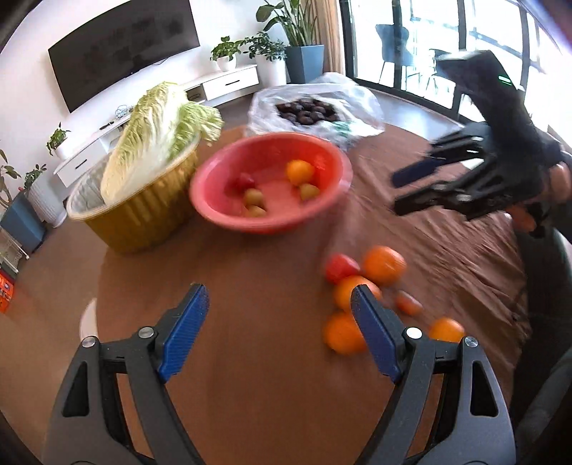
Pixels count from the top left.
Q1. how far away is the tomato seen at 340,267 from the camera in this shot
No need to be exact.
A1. 20 cm

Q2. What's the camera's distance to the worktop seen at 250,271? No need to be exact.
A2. 24 cm

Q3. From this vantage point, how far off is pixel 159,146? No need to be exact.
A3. 24 cm

